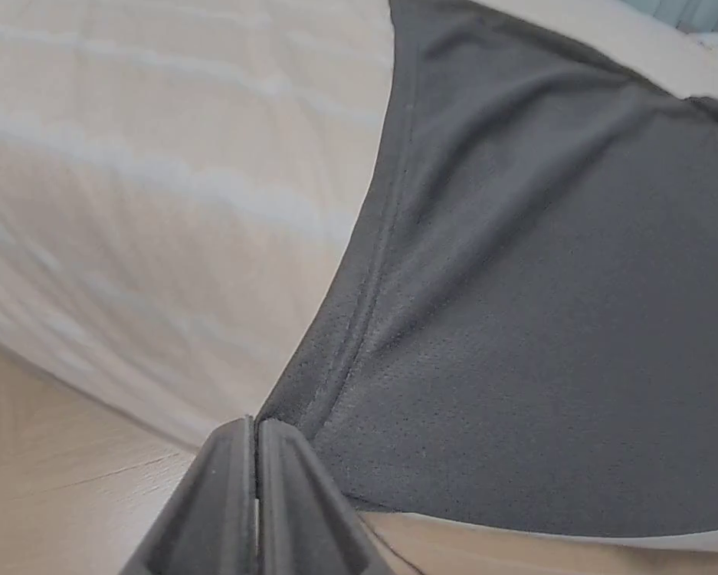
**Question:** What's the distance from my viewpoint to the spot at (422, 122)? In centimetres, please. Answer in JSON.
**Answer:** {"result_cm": 20.2}

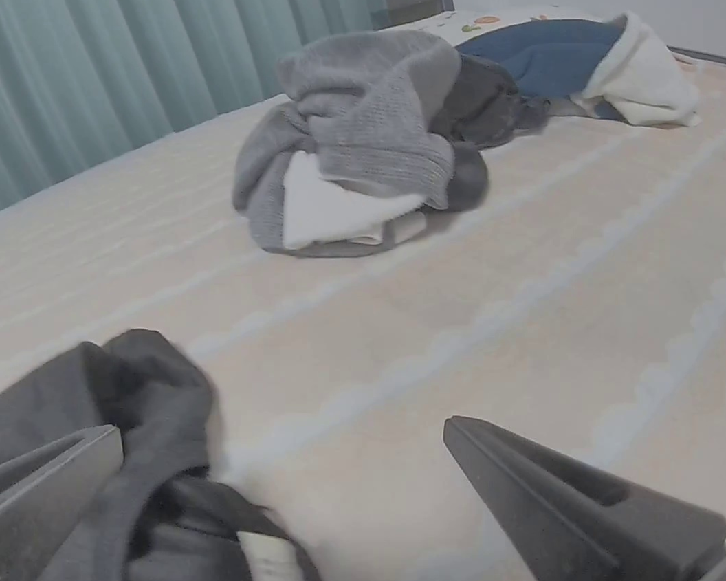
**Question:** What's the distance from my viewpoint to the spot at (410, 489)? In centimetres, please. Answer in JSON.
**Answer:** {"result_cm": 12.7}

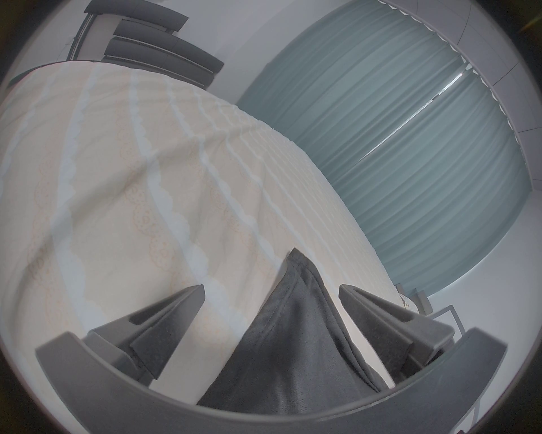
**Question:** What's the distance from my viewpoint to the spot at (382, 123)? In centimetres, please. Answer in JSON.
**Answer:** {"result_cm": 97.9}

